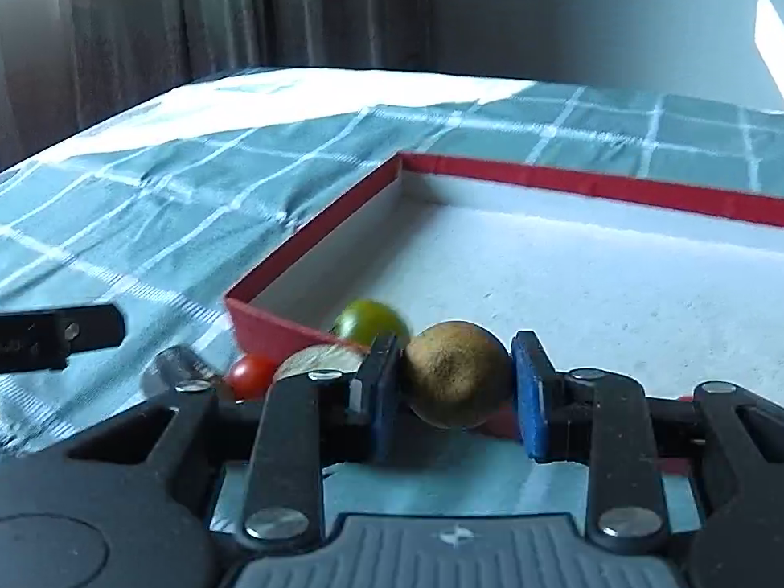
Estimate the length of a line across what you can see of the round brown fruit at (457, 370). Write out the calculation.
True size ≈ 2.4 cm
Edge pixels: (457, 320), (457, 429)
Apparent size = 429 - 320 = 109 px
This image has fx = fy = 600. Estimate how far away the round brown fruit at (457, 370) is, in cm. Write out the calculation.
Depth = focal length · true size / apparent size = 600 · 2.4 / 109 = 13.2 cm
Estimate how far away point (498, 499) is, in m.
0.198
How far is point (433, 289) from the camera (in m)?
0.314
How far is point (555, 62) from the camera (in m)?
1.230
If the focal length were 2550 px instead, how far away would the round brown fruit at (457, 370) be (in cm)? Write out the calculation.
Depth = focal length · true size / apparent size = 2550 · 2.4 / 109 = 56.1 cm
